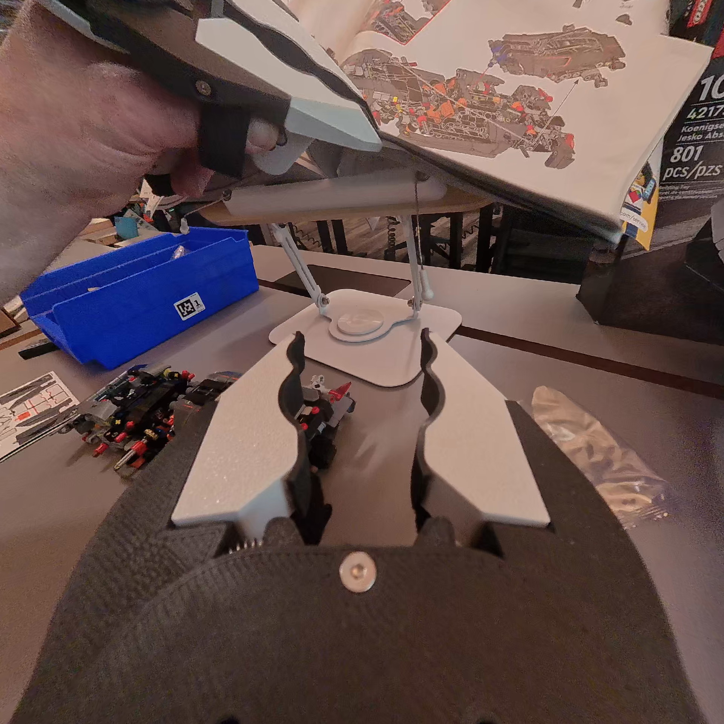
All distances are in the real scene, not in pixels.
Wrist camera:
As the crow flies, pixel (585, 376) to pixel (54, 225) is 16 inches.
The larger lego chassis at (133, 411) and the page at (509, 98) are 15 inches apart.
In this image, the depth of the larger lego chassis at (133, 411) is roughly 11 inches.
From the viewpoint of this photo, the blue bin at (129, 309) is 16 inches away.
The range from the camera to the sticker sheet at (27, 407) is 15 inches.
